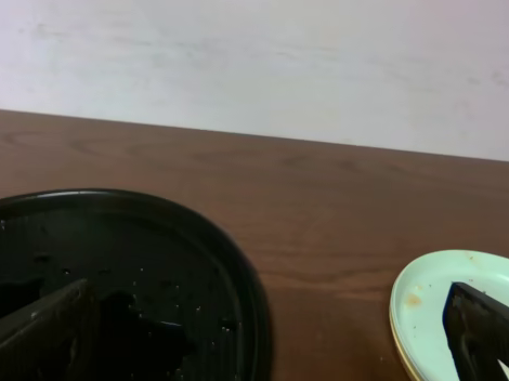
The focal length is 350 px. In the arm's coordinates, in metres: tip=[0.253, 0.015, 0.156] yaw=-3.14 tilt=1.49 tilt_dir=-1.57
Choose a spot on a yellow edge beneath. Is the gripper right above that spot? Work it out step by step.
Yellow edge beneath: at (401, 351)
Where the gripper would land: below the image
Offset right in the image ≈ 0.102 m
Offset up in the image ≈ 0.097 m
Image right, in the arm's axes = (cos(yaw), sin(yaw)) = (cos(-3.14), sin(-3.14)) = (-1.000, -0.002)
Image up, in the arm's axes = (-sin(yaw), cos(yaw)) = (0.002, -1.000)
Move = offset right × image right + offset up × image up = 0.102 × (-1.000, -0.002) + 0.097 × (0.002, -1.000) = (-0.102, -0.097) m
Goal = tip + move = (0.253, 0.015) + (-0.102, -0.097) = (0.151, -0.082) m
Length of the move = √((-0.102)² + (-0.097)²) = 0.141 m
Lined up (within 0.02 m)? 0.141 ≥ 0.02, so no
